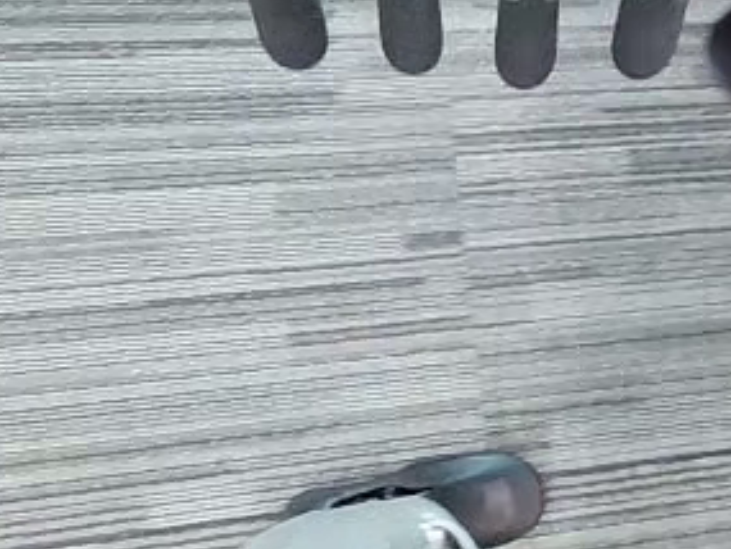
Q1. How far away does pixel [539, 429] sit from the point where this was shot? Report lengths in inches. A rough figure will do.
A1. 21 inches

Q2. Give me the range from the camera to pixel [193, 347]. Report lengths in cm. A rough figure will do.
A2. 55 centimetres

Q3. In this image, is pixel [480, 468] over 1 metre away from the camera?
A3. no

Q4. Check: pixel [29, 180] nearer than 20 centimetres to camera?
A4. no

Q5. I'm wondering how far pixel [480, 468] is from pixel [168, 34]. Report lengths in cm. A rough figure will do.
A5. 38 centimetres

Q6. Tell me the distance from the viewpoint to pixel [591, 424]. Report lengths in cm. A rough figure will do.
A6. 54 centimetres

